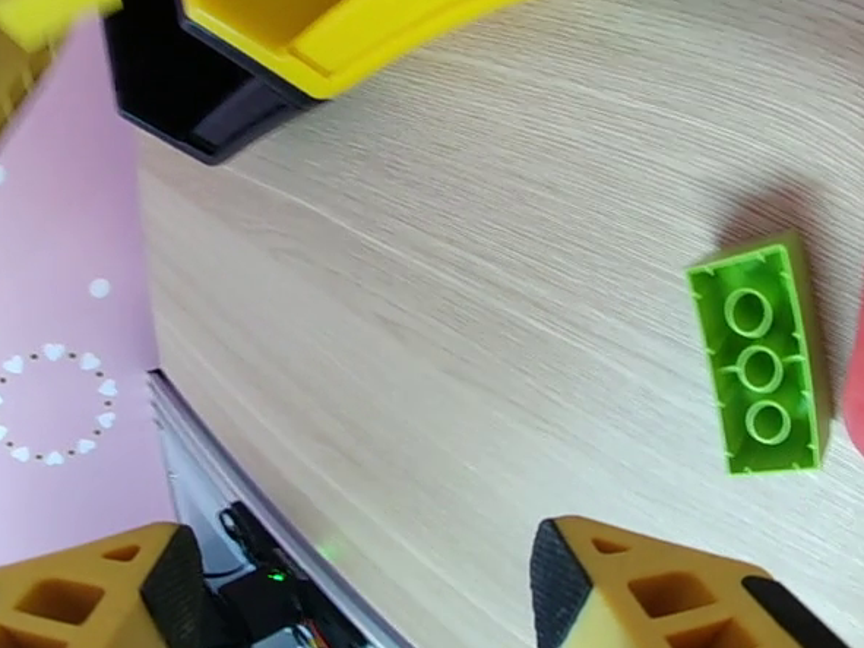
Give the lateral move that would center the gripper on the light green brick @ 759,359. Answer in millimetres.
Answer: 106 to the right
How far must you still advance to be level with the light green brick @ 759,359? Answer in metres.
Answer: 0.050
